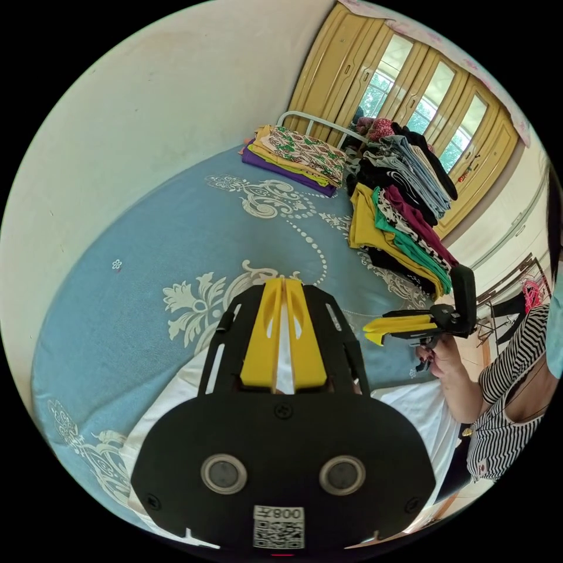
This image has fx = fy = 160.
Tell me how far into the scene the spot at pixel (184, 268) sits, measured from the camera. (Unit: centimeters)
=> The spot at pixel (184, 268) sits about 35.8 centimeters away.
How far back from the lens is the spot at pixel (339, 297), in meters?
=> Roughly 0.443 meters.
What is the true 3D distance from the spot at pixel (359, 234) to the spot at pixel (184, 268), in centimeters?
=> 55.0 centimeters
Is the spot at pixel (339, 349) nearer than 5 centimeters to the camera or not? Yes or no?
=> no
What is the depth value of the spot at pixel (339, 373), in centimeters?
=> About 6.2 centimeters from the camera.
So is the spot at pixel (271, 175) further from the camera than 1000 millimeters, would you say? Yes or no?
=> no
